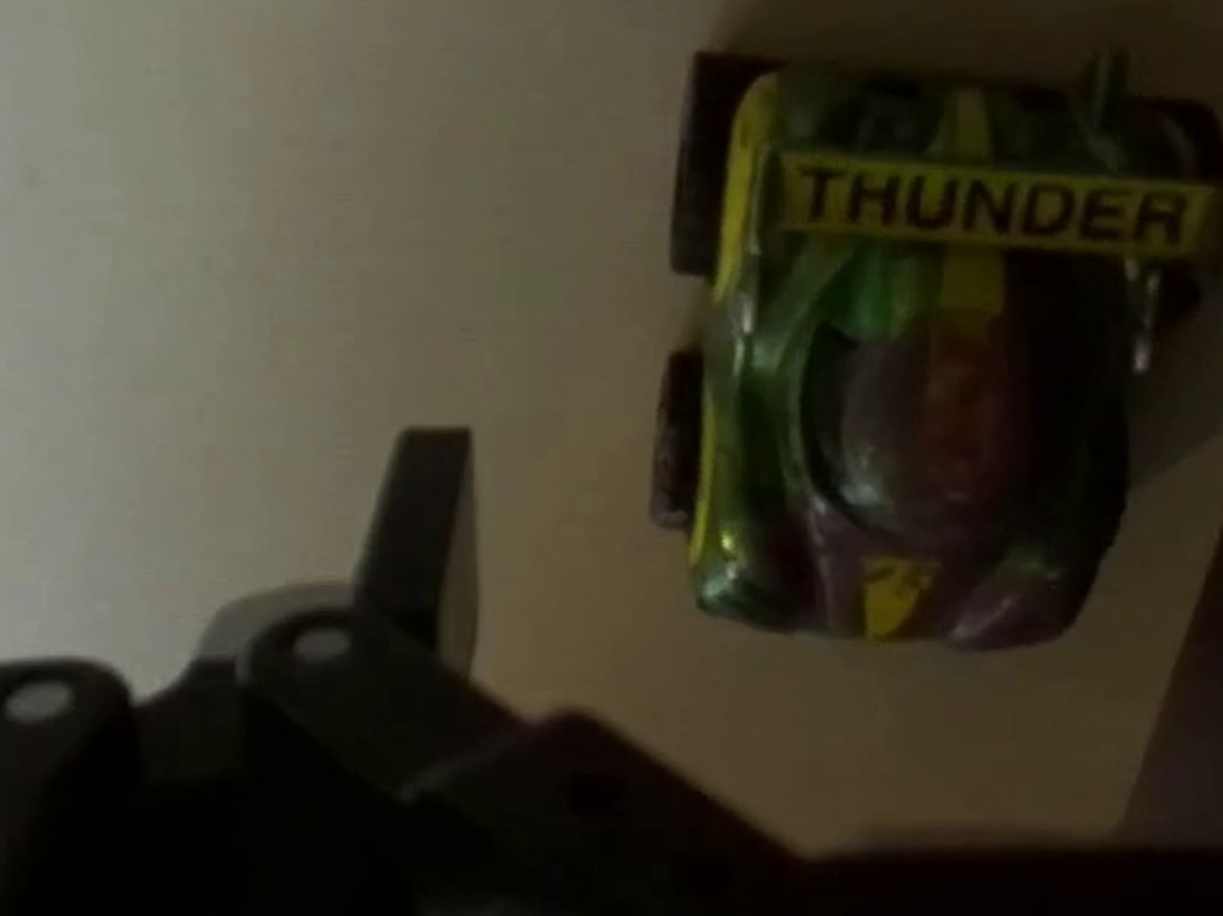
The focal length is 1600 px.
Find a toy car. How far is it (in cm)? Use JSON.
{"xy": [941, 231], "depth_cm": 18.0}
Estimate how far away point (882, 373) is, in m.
0.181
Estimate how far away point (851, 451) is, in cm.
18.4
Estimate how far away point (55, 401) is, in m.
0.233
